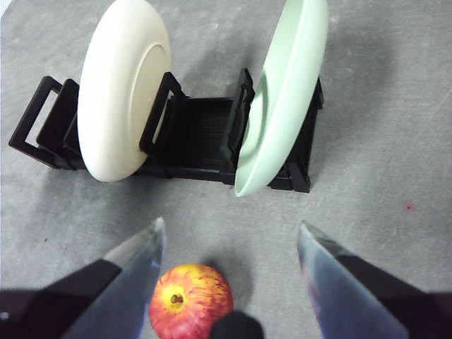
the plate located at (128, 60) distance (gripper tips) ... 21.0 cm
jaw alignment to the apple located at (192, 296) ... 3.3 cm to the left, 12.7 cm down
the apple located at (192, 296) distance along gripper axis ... 9.8 cm
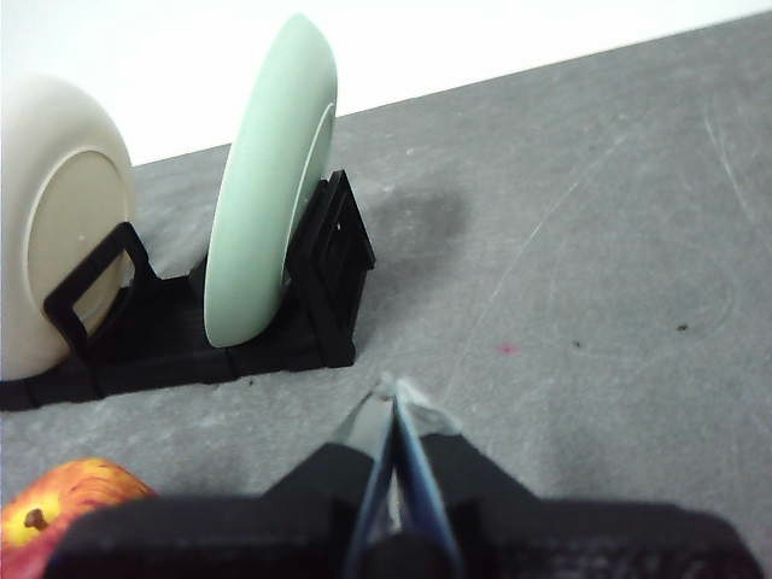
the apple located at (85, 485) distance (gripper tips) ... 15.3 cm
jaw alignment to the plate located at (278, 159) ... 5.3 cm to the left, 3.7 cm up
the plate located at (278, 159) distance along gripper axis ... 13.6 cm
